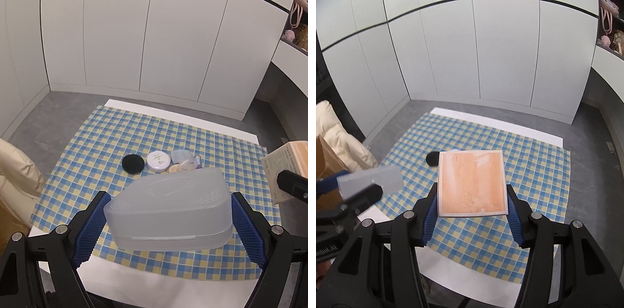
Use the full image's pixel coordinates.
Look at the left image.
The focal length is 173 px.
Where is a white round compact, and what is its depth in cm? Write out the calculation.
Location: (158, 160)
Endpoints: (146, 160), (170, 163)
Size in the image = √((170 − 146)² + (163 − 160)²) = 24 px
Actual size ≈ 5.8 cm
Depth = focal length × actual size ÷ size in the image = 173 × 5.8 ÷ 24 = 41.8 cm
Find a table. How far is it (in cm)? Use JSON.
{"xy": [141, 287], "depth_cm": 23.2}
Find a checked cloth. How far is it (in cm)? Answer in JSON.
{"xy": [119, 138], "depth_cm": 45.4}
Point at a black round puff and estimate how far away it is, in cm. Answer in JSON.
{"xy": [133, 164], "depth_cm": 39.8}
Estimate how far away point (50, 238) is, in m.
0.060
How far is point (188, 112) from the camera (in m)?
1.370
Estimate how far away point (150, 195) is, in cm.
11.1
